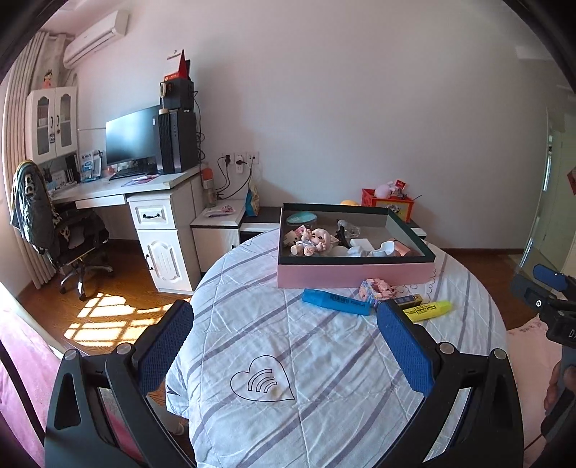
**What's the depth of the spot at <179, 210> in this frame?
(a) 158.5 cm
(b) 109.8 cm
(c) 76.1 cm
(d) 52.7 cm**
(b) 109.8 cm

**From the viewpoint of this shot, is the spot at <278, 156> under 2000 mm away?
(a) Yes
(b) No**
(a) Yes

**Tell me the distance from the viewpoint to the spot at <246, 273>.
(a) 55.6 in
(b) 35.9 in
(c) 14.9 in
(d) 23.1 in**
(c) 14.9 in

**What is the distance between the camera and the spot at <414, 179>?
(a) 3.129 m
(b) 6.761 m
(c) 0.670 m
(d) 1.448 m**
(d) 1.448 m

